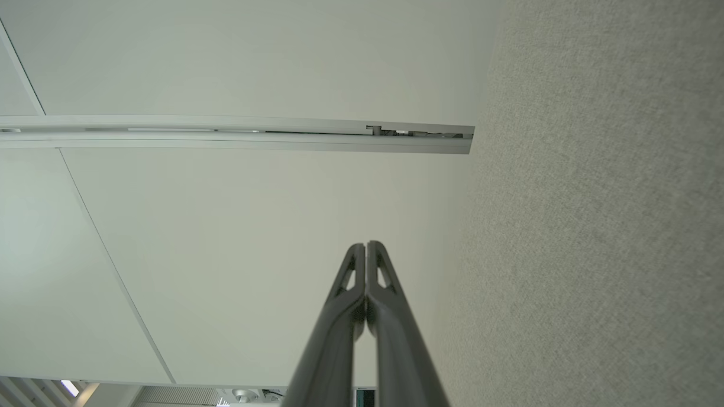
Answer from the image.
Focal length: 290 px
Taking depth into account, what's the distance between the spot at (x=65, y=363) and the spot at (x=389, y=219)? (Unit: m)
1.322
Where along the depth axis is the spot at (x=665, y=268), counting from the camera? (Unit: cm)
12.1
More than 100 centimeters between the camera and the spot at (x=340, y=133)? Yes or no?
no
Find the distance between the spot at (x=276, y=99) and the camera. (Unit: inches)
24.5
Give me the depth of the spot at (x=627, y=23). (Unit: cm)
14.5
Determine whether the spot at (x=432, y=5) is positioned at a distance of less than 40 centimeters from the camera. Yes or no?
no
